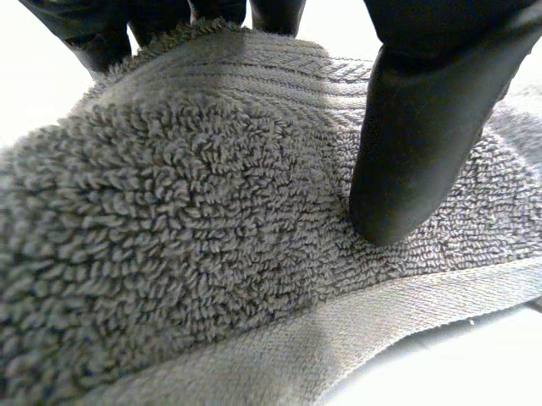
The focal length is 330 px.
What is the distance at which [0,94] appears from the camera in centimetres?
51.1
